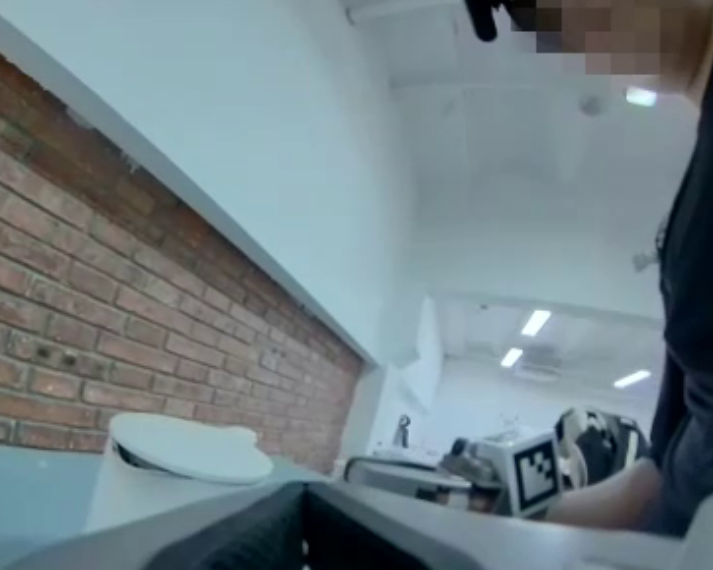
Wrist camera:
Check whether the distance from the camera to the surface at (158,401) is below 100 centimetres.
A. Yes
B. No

A.

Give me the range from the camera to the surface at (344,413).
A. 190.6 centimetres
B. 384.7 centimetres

A.

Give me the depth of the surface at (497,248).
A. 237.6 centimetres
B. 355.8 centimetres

A.

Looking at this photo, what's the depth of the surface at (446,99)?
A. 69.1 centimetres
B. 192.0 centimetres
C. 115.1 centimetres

B.

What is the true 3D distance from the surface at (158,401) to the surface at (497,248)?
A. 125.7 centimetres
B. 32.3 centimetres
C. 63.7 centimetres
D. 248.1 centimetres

D.

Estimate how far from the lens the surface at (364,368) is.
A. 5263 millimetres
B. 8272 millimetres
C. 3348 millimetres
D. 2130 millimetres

D.

